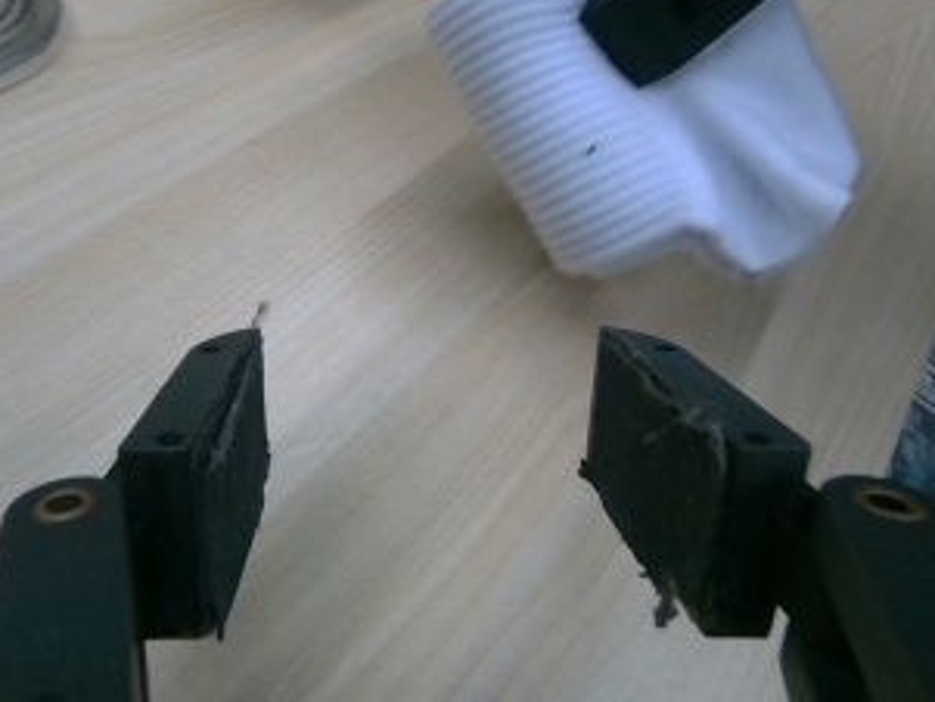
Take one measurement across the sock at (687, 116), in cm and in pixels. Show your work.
Actual size ≈ 8.6 cm
Edges: (473, 116), (843, 116)
Apparent size = 843 − 473 = 370 px
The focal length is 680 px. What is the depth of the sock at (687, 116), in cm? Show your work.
Distance = focal length × actual size / apparent size = 680 × 8.6 / 370 = 15.8 cm
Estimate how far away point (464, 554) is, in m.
0.145
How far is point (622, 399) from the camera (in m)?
0.091
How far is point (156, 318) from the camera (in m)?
0.156
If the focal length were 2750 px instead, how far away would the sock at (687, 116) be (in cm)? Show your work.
Distance = focal length × actual size / apparent size = 2750 × 8.6 / 370 = 63.9 cm
